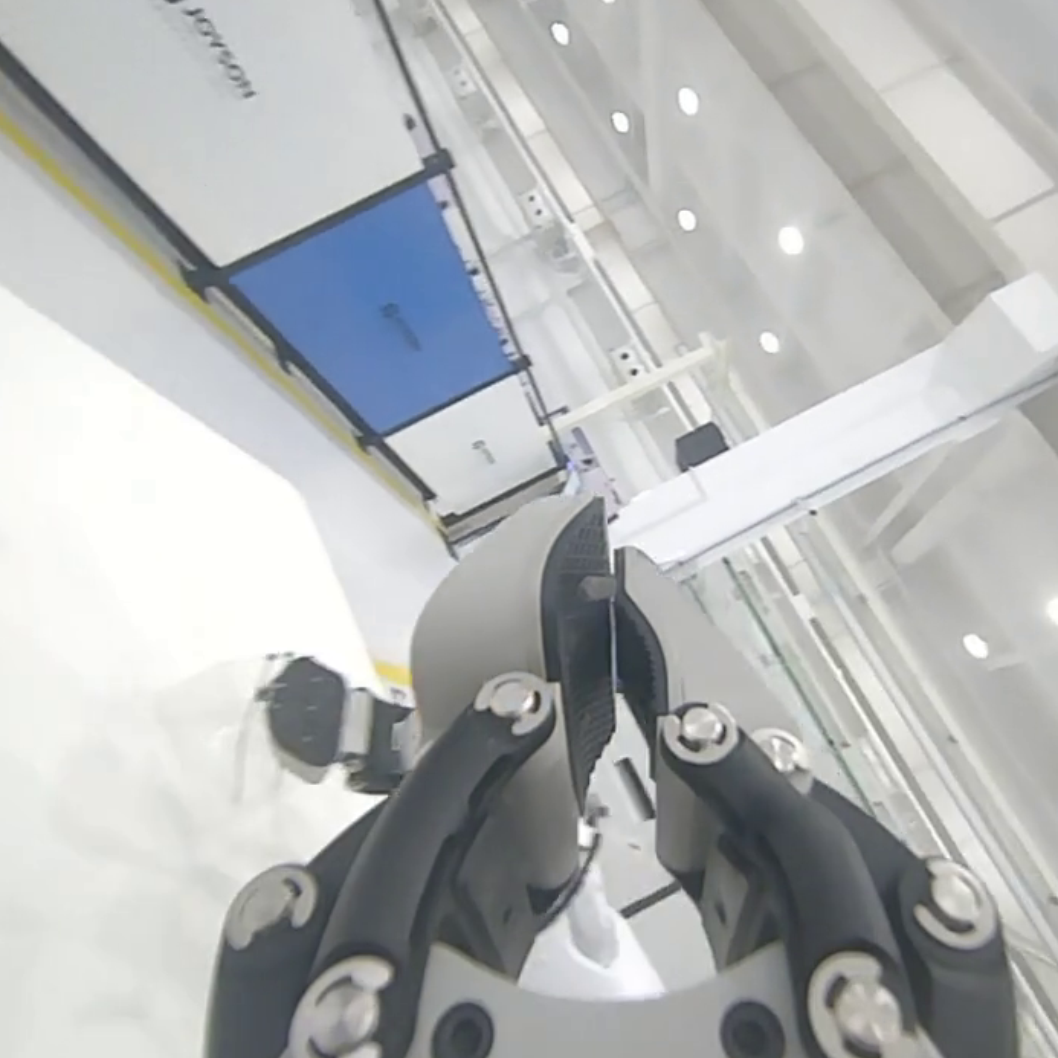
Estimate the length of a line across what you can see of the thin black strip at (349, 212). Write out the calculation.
Real size ≈ 85.0 cm
Edges: (230, 277), (449, 159)
Apparent size = √((449 - 230)² + (277 - 159)²) = 249 px
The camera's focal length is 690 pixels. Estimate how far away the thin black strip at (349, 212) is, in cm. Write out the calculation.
Distance from the camera = focal length · real size / apparent size = 690 · 85.0 / 249 = 235.5 cm
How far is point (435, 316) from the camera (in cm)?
292.4
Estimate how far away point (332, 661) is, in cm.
66.5
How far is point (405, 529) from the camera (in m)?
3.538
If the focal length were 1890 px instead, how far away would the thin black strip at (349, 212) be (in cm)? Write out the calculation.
Distance from the camera = focal length · real size / apparent size = 1890 · 85.0 / 249 = 645.2 cm
